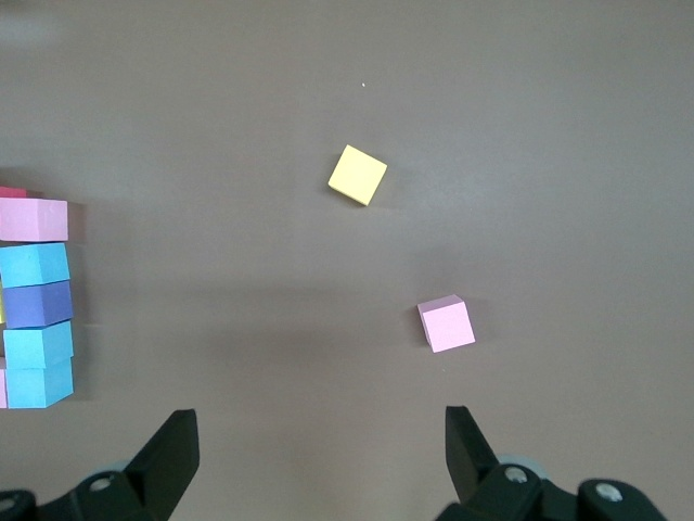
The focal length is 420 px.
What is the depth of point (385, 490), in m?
0.676
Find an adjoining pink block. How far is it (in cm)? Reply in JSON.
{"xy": [445, 317], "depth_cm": 58.3}
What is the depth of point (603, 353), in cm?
63.7
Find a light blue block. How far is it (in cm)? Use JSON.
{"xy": [33, 347], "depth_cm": 61.6}
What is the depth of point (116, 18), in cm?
62.7
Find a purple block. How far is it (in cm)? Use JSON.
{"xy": [33, 306], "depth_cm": 61.3}
